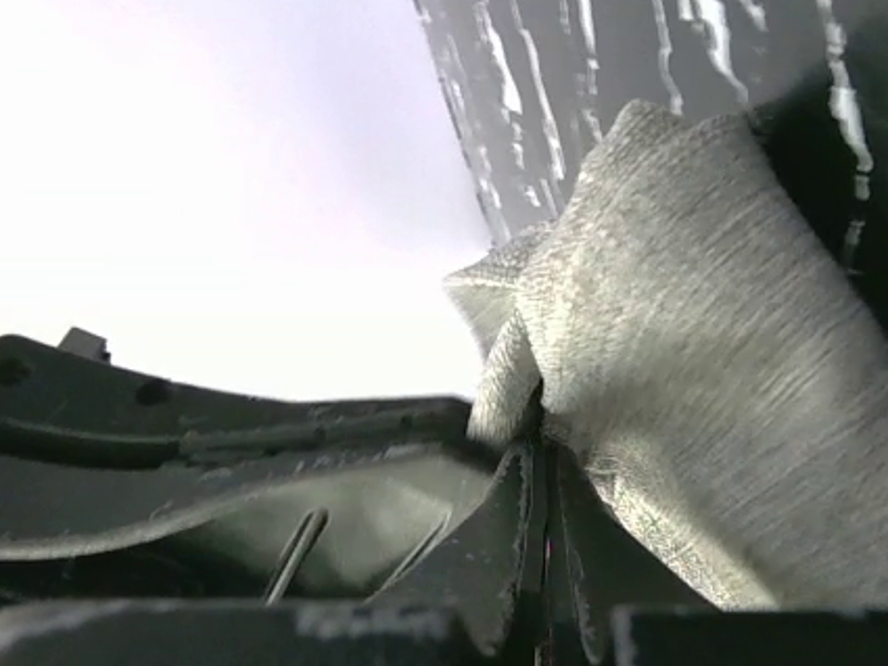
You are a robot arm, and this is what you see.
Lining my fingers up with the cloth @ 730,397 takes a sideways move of 0.025 m right.
